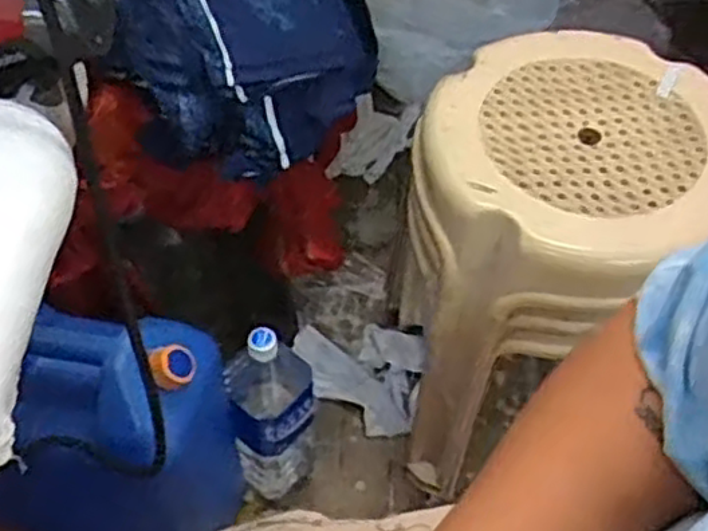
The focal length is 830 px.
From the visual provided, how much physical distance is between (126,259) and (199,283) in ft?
0.336

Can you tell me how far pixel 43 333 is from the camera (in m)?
0.787

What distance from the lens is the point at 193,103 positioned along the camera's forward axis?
0.770 m

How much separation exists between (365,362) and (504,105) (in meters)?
0.523

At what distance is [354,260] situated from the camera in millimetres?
1361

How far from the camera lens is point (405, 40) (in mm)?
1475

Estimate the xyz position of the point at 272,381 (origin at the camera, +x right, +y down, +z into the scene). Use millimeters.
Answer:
(-105, 150, 1076)

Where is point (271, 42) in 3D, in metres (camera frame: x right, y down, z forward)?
(-0.077, -0.209, 0.780)

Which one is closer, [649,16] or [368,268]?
[368,268]

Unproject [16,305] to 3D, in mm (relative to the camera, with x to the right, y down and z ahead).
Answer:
(-172, 20, 425)

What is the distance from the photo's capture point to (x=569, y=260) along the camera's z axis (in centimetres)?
73.0

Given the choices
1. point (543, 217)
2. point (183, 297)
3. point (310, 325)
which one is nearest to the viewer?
point (543, 217)

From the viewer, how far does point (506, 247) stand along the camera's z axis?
74.9 cm

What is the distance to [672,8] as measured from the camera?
155.2 cm

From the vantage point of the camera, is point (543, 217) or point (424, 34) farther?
point (424, 34)

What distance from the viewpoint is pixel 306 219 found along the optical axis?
3.230 feet

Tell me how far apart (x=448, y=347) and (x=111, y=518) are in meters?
0.412

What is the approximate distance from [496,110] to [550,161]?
0.082 m

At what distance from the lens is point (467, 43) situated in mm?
1454

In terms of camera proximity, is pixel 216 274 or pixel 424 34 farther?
pixel 424 34

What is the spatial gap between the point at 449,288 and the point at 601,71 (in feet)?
0.916

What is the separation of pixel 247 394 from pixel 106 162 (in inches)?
14.01

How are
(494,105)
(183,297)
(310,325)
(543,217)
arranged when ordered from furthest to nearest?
(310,325) > (183,297) > (494,105) > (543,217)
